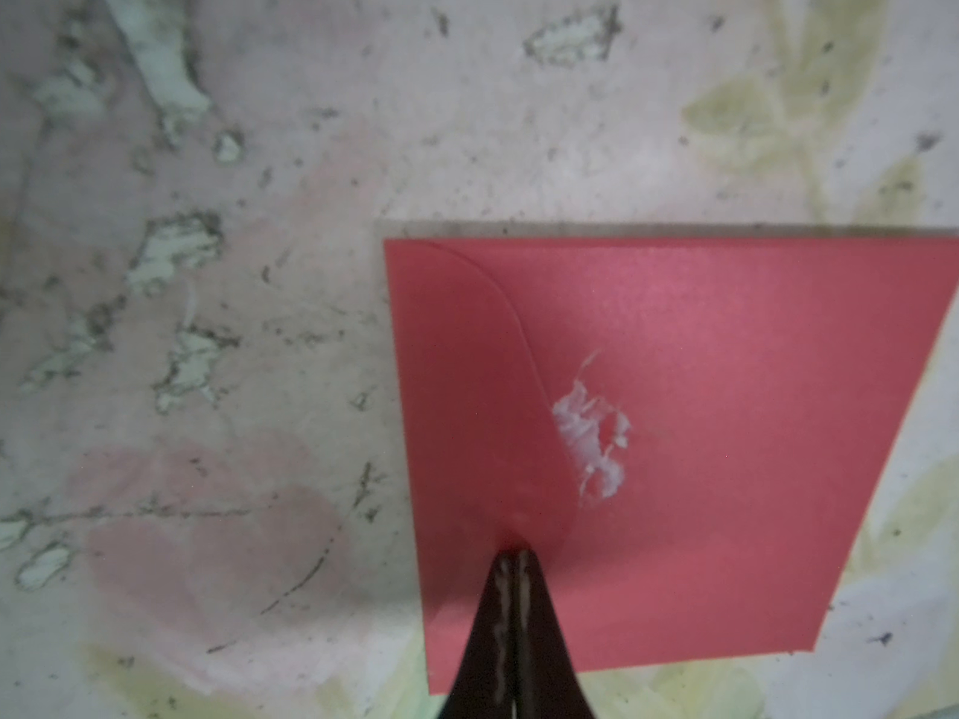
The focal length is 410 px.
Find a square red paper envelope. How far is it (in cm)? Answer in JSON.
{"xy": [758, 383], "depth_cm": 8.4}
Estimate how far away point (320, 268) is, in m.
0.070
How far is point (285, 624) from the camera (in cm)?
9.6
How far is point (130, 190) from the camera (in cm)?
6.3
